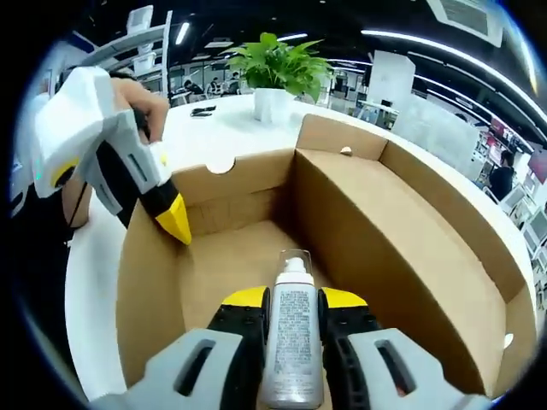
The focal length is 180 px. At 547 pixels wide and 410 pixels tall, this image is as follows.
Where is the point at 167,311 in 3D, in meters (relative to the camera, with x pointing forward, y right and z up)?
(0.101, -0.093, -0.080)

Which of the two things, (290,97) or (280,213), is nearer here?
(280,213)

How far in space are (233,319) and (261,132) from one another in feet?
1.641

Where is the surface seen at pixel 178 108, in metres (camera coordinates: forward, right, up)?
(0.985, -0.787, 0.729)

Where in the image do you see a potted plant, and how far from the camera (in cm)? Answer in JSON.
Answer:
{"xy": [273, 68], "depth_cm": 43.1}

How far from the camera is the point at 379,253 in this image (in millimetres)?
104

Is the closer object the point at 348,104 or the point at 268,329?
the point at 268,329

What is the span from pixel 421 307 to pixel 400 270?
0.029 meters

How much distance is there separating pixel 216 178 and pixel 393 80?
226.79 inches

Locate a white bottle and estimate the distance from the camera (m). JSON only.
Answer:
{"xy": [292, 342], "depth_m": 0.070}

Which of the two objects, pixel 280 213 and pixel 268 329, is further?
pixel 280 213

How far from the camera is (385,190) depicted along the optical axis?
0.509ft

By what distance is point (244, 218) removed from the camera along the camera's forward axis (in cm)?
20.6

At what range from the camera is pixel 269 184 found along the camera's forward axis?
0.621 feet

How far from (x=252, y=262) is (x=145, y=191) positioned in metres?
0.123

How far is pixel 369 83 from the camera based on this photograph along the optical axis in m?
3.933

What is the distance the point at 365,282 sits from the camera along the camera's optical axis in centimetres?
11.9

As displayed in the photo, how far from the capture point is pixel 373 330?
0.197ft

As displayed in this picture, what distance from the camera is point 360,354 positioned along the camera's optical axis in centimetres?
4.5

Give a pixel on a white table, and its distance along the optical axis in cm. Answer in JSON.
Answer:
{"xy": [231, 128], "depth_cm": 52.3}

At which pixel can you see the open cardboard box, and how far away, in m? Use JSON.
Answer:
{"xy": [402, 231], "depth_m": 0.107}
